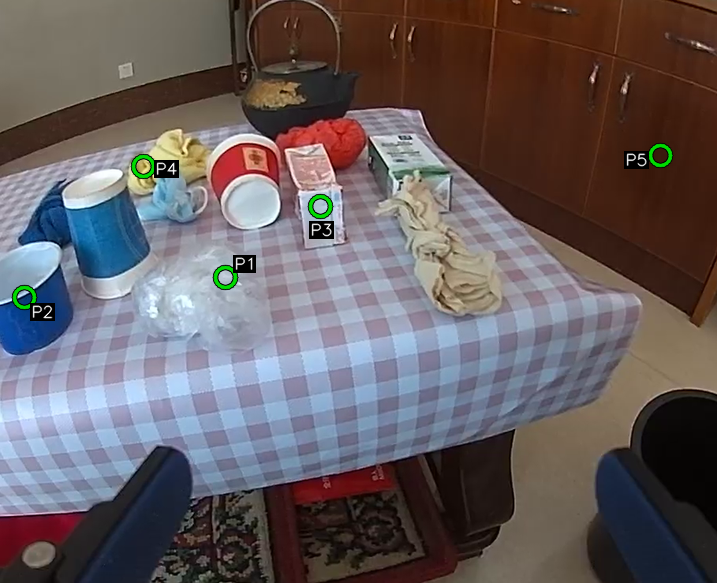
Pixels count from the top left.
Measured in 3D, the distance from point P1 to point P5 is 106 centimetres.
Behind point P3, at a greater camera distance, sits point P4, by 13 centimetres.
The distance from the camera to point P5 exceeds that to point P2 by 66 centimetres.
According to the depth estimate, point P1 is 28 centimetres from the camera.
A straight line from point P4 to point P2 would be 27 centimetres long.
